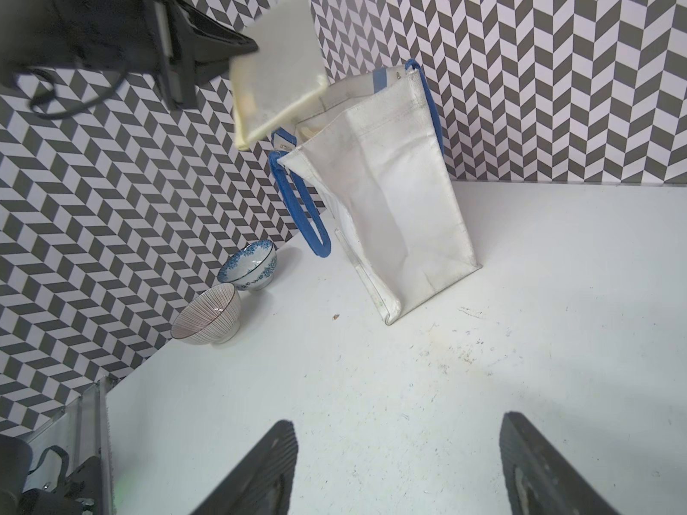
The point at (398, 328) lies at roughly 36.6 centimeters from the camera.
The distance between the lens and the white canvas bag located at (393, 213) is 32.5 centimeters.
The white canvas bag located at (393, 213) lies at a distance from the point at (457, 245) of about 9.6 centimeters.
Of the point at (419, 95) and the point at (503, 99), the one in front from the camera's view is the point at (419, 95).
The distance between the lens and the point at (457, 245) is 34.9 centimeters.
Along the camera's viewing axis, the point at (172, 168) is 60.8 centimeters out.
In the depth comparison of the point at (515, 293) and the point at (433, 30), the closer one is the point at (515, 293).
